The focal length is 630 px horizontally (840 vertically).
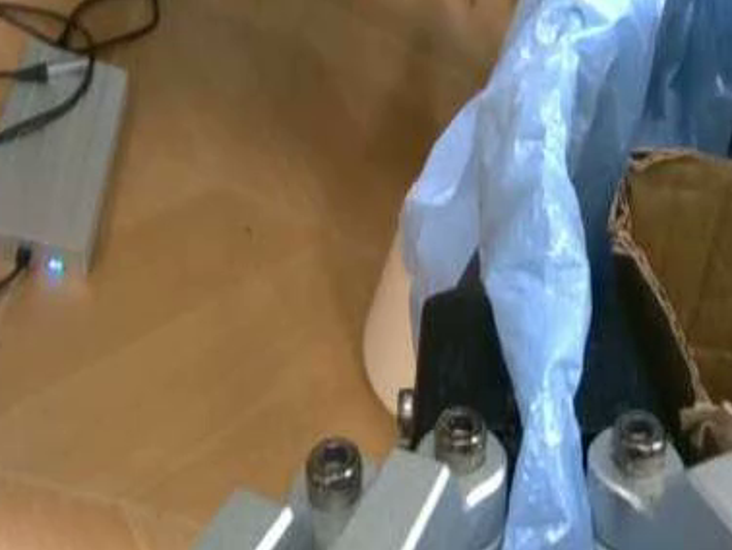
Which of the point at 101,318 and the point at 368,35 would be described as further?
the point at 368,35

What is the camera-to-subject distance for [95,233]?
92.7 cm

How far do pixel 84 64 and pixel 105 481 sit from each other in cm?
46.4

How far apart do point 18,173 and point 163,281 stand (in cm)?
20.8

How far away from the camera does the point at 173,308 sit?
3.109ft

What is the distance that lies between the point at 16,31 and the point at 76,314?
1.232ft

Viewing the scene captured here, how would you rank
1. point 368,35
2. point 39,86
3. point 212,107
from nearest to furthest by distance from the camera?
point 39,86 → point 212,107 → point 368,35

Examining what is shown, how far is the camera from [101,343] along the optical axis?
90.1 centimetres

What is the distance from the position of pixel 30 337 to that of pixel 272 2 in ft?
2.08

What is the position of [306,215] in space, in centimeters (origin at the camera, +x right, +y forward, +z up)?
(-9.2, 107.8, 7.3)

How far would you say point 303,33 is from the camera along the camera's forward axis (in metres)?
1.24

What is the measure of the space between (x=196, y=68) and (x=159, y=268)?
11.93 inches

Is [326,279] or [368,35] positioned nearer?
[326,279]

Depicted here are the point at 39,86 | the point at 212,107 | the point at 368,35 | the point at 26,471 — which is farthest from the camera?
the point at 368,35

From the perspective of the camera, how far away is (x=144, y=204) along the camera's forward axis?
3.276 ft

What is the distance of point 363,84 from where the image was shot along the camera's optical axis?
123.6 centimetres

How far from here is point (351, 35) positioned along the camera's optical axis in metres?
1.28

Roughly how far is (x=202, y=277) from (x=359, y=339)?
24.4cm

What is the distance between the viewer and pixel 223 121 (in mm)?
1100

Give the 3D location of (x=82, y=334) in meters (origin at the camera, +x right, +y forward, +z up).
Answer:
(-0.369, 0.898, -0.059)

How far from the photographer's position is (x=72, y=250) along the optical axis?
896 millimetres

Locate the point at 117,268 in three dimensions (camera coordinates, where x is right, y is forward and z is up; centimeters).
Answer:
(-34.3, 94.7, 0.7)

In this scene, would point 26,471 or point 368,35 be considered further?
point 368,35
